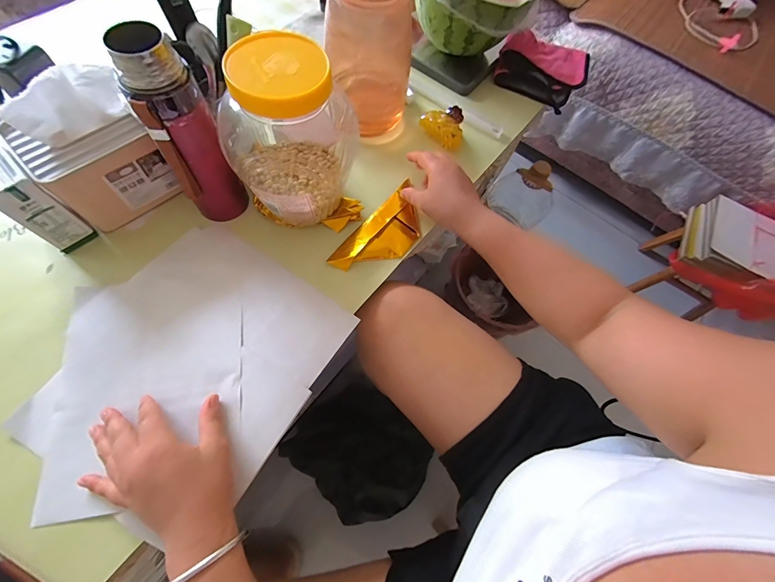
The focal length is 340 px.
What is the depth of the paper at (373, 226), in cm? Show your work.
Edges: (330, 265), (411, 184)
Real span ≈ 16.3 cm
Span in pixels = sqrt((411 - 330)^2 + (265 - 184)^2) = 115 px
Depth = focal length * real span / span in pixels = 340 * 16.3 / 115 = 48.2 cm
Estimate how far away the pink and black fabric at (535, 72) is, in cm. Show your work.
Edges: (502, 46), (584, 84)
Real span ≈ 16.8 cm
Span in pixels = sqrt((584 - 502)^2 + (84 - 46)^2) = 90 px
Depth = focal length * real span / span in pixels = 340 * 16.8 / 90 = 63.5 cm
